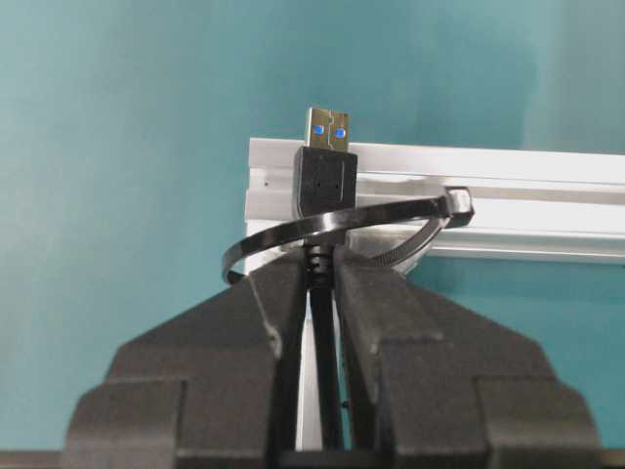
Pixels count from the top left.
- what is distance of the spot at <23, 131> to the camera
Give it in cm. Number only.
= 22.8
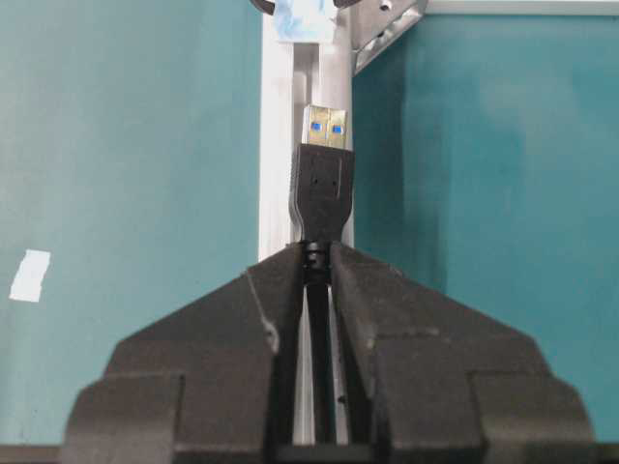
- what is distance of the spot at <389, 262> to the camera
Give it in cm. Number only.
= 21.6
